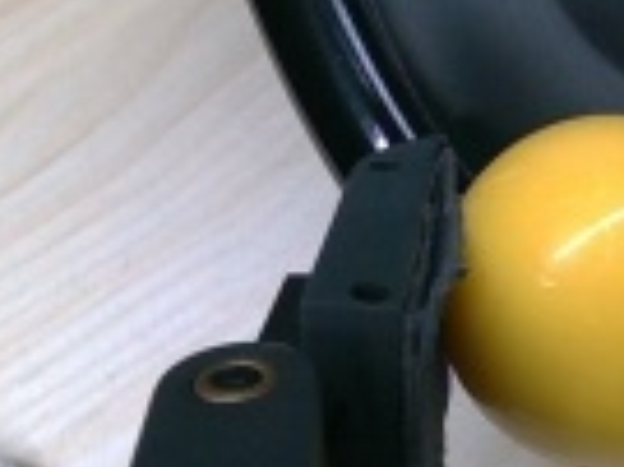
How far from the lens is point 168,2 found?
27.9cm

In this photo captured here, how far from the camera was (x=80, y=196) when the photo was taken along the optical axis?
0.880 ft

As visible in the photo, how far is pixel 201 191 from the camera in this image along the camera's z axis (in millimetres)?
258

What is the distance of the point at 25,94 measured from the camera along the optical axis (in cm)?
28.3

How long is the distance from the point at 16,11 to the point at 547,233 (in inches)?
9.23

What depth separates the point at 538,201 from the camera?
9.1 centimetres

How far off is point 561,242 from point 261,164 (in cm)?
17.2

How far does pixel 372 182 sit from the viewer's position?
94mm

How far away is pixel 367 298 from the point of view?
0.079m

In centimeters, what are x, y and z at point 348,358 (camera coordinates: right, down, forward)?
(0.3, 0.9, 7.7)

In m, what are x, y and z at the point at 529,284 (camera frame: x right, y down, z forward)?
(0.020, 0.005, 0.089)

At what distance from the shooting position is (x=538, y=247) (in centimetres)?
8.9

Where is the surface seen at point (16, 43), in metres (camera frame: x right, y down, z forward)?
(-0.078, -0.052, 0.289)

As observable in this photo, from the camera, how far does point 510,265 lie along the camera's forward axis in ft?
0.297

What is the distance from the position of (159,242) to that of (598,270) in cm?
18.1
